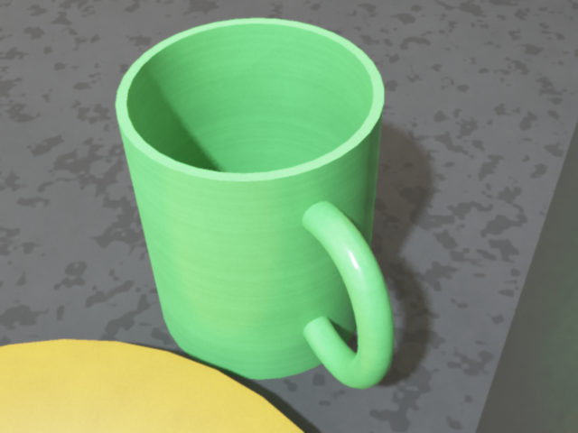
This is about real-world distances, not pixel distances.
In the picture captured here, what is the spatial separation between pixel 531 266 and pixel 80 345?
0.161 meters

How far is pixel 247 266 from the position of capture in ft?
0.717

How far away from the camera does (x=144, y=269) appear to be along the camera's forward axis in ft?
0.978

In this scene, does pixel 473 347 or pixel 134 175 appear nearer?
pixel 134 175

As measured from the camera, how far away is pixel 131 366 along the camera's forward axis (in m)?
0.251

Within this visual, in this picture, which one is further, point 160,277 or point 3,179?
point 3,179

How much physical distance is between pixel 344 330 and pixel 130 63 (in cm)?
20.7

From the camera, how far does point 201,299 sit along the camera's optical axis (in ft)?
0.774

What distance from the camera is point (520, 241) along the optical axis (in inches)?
11.99

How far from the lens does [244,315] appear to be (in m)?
0.236

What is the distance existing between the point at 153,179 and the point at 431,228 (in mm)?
142

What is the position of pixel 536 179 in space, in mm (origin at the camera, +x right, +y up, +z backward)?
(108, 16, -330)

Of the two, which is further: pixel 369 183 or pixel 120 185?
pixel 120 185

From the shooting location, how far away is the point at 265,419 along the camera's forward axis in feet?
0.773

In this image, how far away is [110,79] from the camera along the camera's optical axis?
1.269 ft

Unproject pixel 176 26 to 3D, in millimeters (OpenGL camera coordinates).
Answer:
(-63, 106, -421)

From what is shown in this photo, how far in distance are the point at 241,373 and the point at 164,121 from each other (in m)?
0.091
